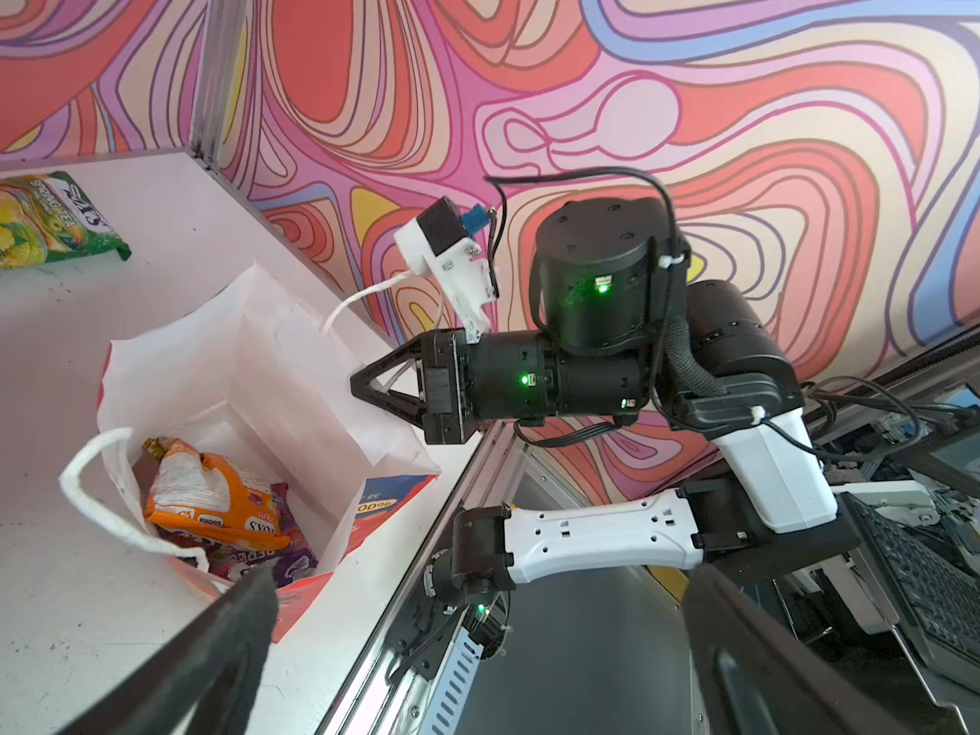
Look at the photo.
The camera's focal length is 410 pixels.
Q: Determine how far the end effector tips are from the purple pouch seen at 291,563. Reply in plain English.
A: The purple pouch seen at 291,563 is located 364 mm from the end effector's fingertips.
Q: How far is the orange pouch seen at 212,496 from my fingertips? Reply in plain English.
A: Measured at the fingertips, my distance to the orange pouch seen at 212,496 is 345 mm.
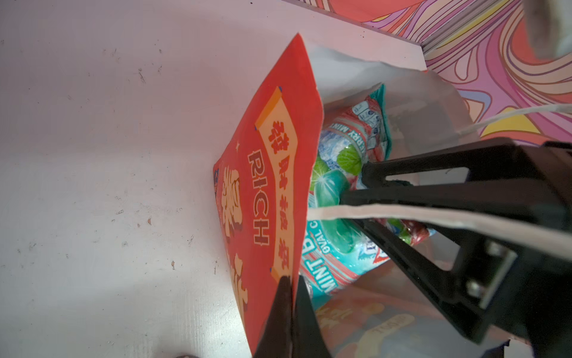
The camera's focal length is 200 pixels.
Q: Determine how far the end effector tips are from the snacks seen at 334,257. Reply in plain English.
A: The snacks seen at 334,257 is located 57 mm from the end effector's fingertips.
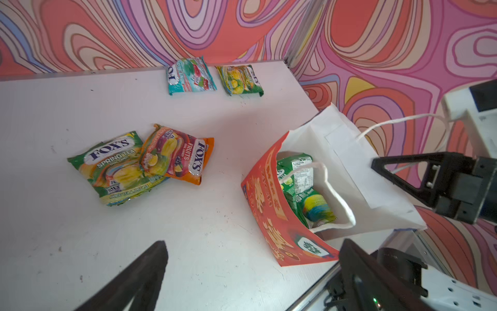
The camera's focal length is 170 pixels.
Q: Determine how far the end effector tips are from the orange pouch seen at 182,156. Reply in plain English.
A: The orange pouch seen at 182,156 is located 359 mm from the end effector's fingertips.
